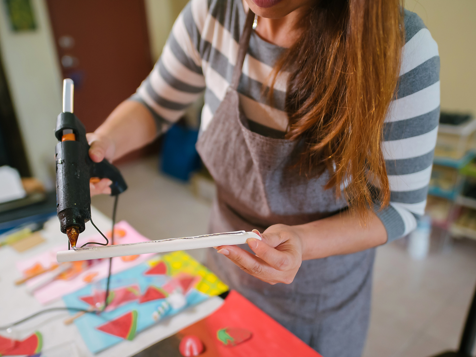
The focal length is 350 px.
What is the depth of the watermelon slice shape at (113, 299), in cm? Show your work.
Opposite edges: (79, 299), (139, 291)
True span ≈ 12.5 cm
Apparent span = √((139 - 79)² + (299 - 291)²) = 61 px
Distance from the camera = focal length × true span / apparent span = 350 × 12.5 / 61 = 71.7 cm
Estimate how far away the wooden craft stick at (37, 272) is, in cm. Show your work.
Opposite edges: (14, 284), (58, 264)
True span ≈ 10.9 cm
Apparent span = √((58 - 14)² + (284 - 264)²) = 48 px
Distance from the camera = focal length × true span / apparent span = 350 × 10.9 / 48 = 79.5 cm
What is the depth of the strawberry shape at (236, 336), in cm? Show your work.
Opposite edges: (216, 334), (251, 335)
True span ≈ 6.4 cm
Apparent span = √((251 - 216)² + (335 - 334)²) = 35 px
Distance from the camera = focal length × true span / apparent span = 350 × 6.4 / 35 = 64.0 cm
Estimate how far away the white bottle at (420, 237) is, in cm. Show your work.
Opposite edges: (424, 215), (419, 259)
True span ≈ 26.6 cm
Apparent span = √((424 - 419)² + (259 - 215)²) = 44 px
Distance from the camera = focal length × true span / apparent span = 350 × 26.6 / 44 = 211.6 cm
